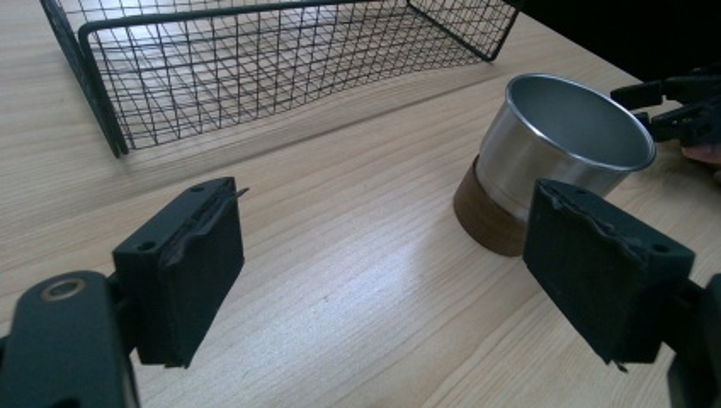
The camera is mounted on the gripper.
Pick the nearer of the surface at <672, 169> and the surface at <601, 179>. -> the surface at <601, 179>
So how far away from us is the surface at <148, 104> in this picture (mm)? Roughly is fine. -> ~251 millimetres
Which object lies further away from the lens, the surface at <357, 39> or the surface at <46, 208>? -> the surface at <357, 39>
Please compute the straight-line distance between the surface at <126, 175> and the surface at <46, 208>. Answer in mm. Roughly is fine. -> ~41 millimetres
In this image, which is closer: the surface at <427, 36> or the surface at <126, 175>? -> the surface at <126, 175>
Find the real distance, not the image one, between the surface at <672, 169> and the surface at <427, 36>. Answer in mm. Roughly is fine. -> ~273 millimetres
